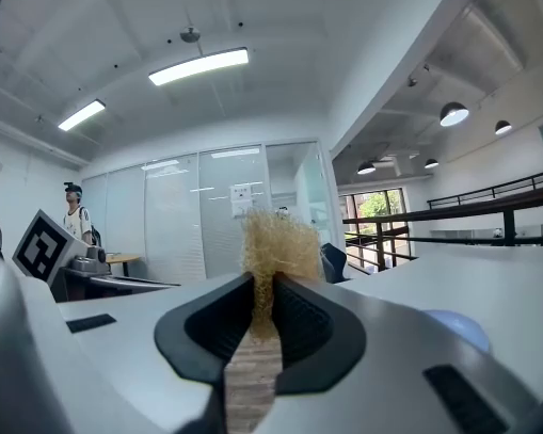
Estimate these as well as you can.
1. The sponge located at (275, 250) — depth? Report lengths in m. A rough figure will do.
0.11 meters
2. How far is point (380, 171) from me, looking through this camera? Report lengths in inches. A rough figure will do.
200 inches
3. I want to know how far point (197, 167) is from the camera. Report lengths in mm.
2518 millimeters
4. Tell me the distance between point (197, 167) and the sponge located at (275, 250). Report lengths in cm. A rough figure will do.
285 centimeters
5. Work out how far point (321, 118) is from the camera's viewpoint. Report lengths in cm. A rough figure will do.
251 centimeters
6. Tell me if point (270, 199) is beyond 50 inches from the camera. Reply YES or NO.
YES
